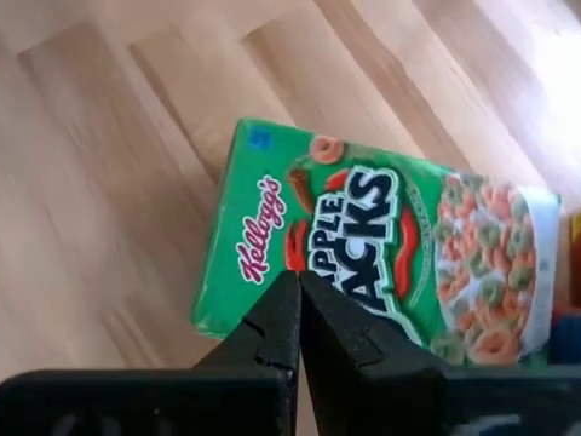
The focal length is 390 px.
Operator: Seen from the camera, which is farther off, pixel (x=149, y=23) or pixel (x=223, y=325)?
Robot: pixel (x=149, y=23)
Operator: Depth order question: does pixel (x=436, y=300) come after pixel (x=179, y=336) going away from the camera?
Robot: no
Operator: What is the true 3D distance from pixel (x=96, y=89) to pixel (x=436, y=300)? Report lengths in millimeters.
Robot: approx. 166 mm
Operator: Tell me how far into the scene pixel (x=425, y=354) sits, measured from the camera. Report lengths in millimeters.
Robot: approx. 64 mm
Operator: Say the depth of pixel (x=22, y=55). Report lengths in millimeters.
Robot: approx. 168 mm
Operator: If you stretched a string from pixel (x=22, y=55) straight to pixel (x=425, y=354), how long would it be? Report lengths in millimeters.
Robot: approx. 201 mm
